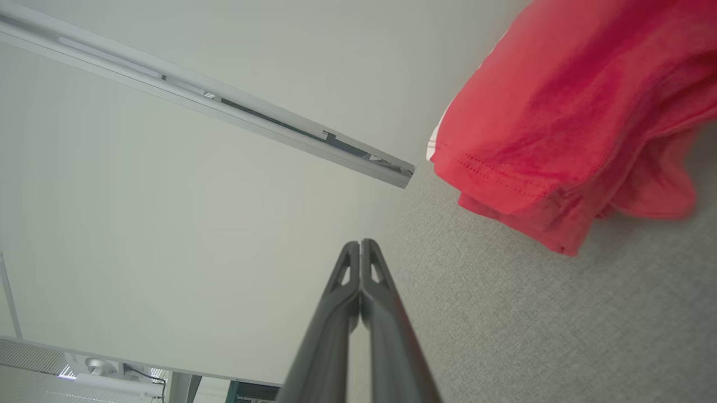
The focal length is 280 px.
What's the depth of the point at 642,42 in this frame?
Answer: 0.105 metres.
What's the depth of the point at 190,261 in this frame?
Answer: 0.826 metres.
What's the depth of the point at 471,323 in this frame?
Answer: 0.213 metres.
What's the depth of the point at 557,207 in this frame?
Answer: 0.116 metres.
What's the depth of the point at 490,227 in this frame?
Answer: 0.224 metres.
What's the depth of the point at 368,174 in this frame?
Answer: 0.745 metres.
